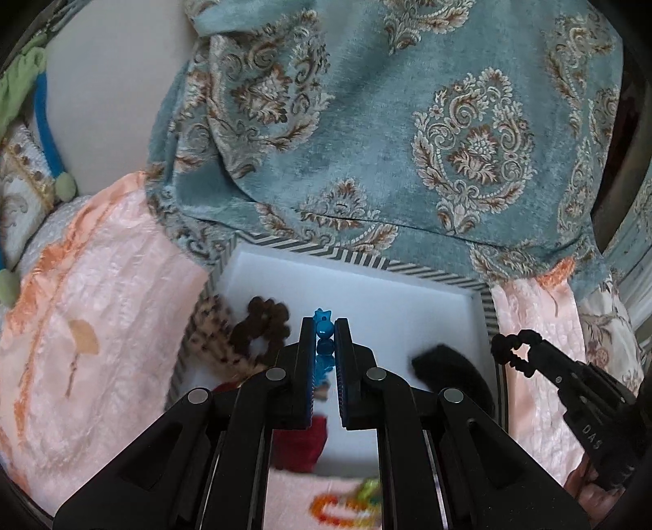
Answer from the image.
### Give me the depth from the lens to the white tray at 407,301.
28.9 cm.

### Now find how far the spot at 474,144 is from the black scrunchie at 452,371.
29.3 cm.

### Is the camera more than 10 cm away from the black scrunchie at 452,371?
Yes.

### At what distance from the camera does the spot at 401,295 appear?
29.4 cm.

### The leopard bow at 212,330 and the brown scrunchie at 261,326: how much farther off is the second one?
4.1 cm.

